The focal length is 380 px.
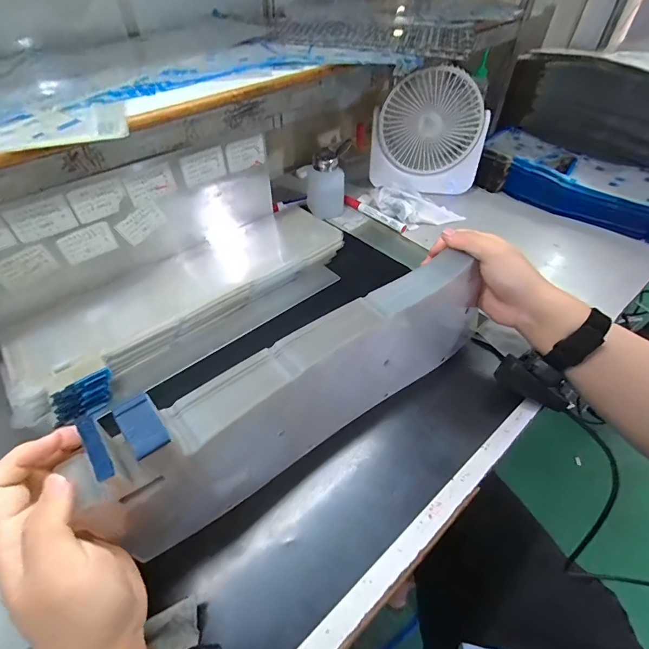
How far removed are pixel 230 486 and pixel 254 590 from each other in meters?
0.081

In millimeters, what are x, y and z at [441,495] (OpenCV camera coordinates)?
(110, 160, 352)

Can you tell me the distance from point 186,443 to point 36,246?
0.340 metres

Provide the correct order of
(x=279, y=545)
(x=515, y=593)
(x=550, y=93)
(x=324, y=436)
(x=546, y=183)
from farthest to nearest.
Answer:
(x=550, y=93)
(x=546, y=183)
(x=515, y=593)
(x=324, y=436)
(x=279, y=545)

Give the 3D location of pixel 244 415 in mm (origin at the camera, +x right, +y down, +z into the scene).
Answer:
(-58, 66, 272)

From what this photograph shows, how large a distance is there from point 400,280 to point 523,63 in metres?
0.714

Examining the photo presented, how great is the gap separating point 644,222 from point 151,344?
0.791 meters

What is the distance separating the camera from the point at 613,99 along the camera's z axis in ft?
2.316

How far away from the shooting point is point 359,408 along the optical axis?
1.337 feet

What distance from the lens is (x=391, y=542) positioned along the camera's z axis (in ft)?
1.074

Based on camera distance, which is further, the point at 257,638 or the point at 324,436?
the point at 324,436

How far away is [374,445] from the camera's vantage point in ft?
1.275

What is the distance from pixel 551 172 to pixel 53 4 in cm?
78.4

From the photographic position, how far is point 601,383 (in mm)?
371

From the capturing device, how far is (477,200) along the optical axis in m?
0.728

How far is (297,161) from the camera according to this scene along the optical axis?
2.829 feet

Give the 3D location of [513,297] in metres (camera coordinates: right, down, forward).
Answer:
(0.195, -0.028, 0.390)

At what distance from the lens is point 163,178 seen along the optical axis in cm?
47.9

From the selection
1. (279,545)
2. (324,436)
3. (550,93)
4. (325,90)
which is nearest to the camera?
(279,545)

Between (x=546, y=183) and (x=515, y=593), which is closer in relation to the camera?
(x=515, y=593)

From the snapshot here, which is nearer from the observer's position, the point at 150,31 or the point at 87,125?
the point at 87,125

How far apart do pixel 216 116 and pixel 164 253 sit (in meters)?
0.232

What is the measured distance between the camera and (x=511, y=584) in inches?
20.57
